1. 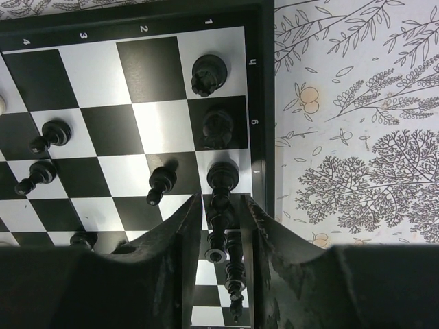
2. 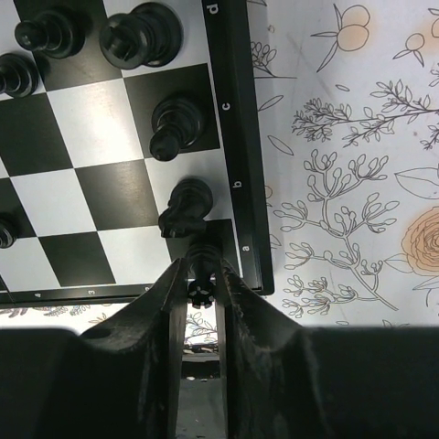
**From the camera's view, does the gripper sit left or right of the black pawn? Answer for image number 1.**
right

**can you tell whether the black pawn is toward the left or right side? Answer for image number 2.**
left

